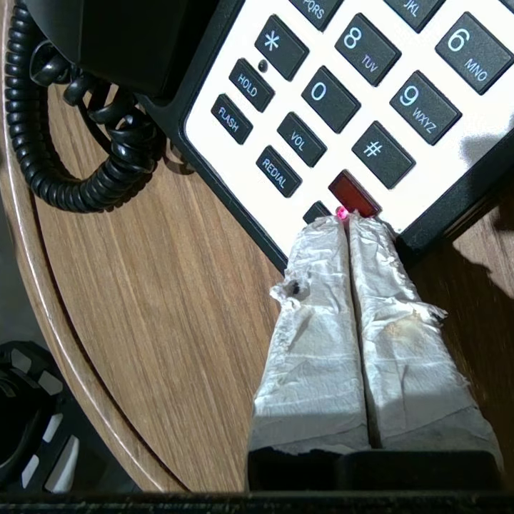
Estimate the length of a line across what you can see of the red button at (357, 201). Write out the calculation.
Physical span ≈ 1.4 cm
Opposite edges: (335, 178), (371, 216)
Span in pixels = sqrt((371 - 335)^2 + (216 - 178)^2) = 52 px
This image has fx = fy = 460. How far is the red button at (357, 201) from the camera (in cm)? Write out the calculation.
Depth = focal length * physical span / span in pixels = 460 * 1.4 / 52 = 12.4 cm
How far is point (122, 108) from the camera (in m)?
0.16
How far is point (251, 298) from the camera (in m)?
0.19
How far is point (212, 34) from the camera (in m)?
0.13
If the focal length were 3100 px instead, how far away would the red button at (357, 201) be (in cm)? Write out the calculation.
Depth = focal length * physical span / span in pixels = 3100 * 1.4 / 52 = 83.5 cm
